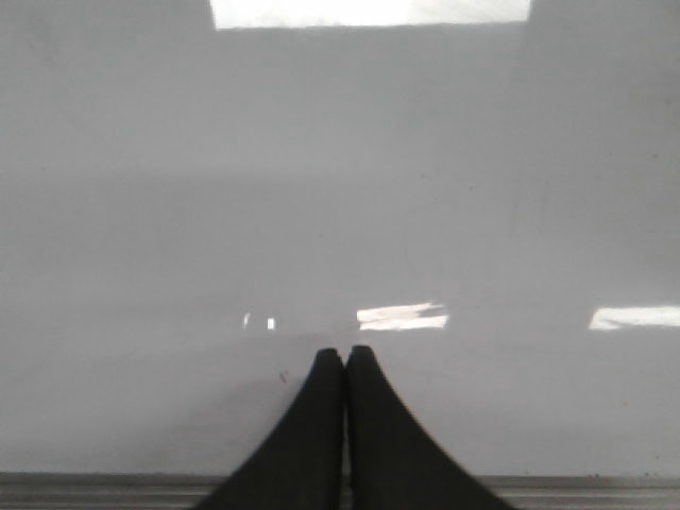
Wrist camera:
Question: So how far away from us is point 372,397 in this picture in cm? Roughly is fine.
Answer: about 9 cm

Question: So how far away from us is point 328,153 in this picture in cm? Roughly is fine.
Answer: about 15 cm

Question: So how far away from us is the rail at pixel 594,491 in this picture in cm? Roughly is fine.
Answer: about 15 cm

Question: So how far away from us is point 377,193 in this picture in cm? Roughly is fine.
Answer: about 15 cm

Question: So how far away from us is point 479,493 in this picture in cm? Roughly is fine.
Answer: about 6 cm

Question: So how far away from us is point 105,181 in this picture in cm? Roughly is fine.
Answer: about 15 cm

